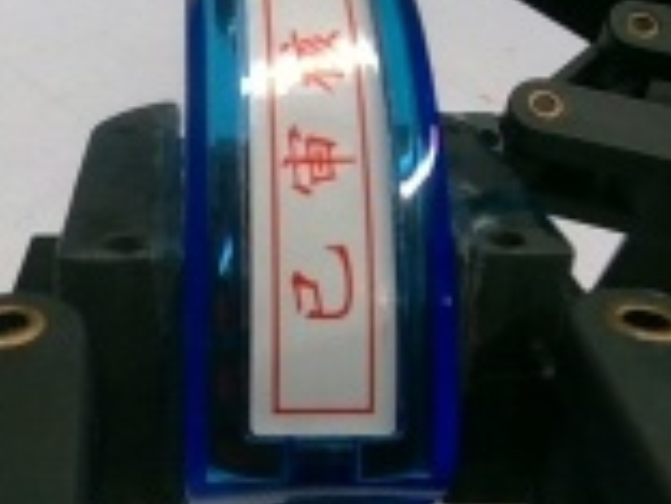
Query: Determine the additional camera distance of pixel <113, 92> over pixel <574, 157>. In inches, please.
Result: 6.0 inches
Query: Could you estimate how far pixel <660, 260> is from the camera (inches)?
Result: 6.4 inches
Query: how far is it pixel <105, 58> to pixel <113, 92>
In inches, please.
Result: 0.7 inches
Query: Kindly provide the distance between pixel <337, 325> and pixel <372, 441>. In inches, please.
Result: 0.4 inches
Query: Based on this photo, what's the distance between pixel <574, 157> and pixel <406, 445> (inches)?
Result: 2.7 inches
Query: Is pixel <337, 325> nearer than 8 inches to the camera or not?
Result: Yes
